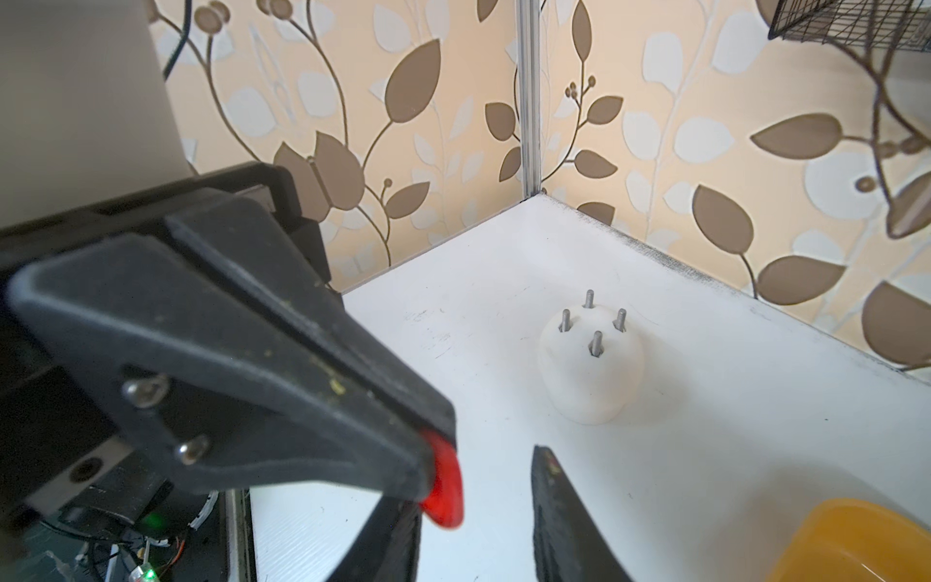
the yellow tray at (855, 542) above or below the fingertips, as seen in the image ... below
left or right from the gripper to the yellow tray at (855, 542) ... right
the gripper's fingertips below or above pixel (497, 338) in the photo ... below
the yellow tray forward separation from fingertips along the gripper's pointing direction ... 3.8 in
